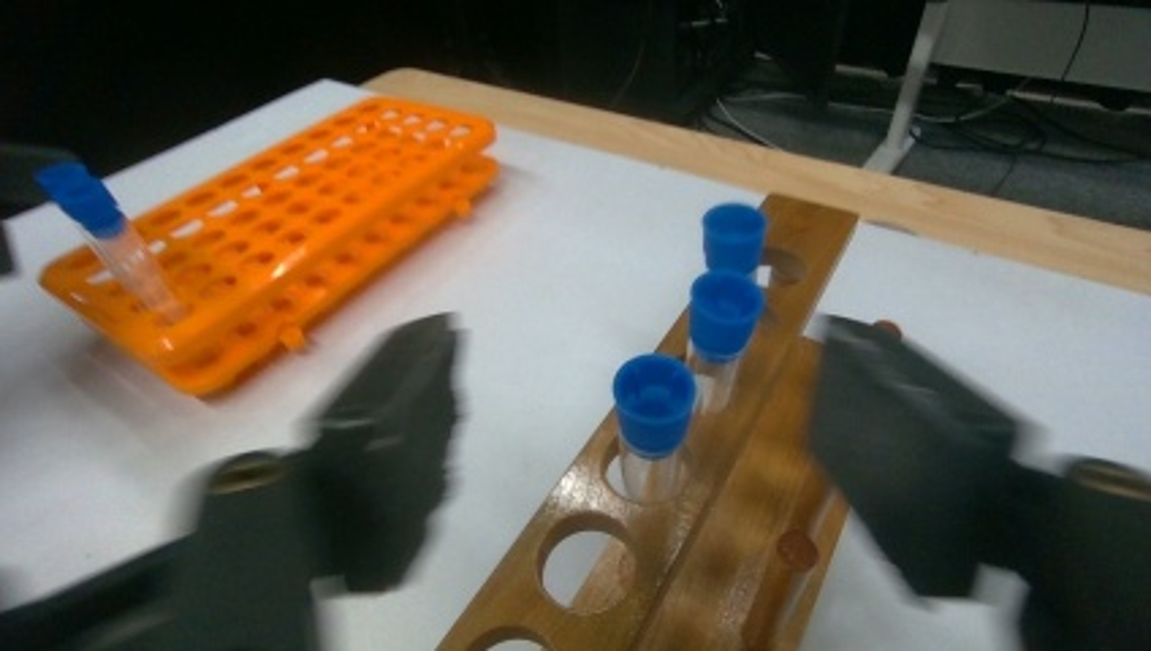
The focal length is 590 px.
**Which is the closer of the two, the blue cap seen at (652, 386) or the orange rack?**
It's the blue cap.

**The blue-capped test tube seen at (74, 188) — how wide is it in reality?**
It measures about 1.6 cm.

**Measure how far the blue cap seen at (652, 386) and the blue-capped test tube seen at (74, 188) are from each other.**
Best guess: 24.4 cm.

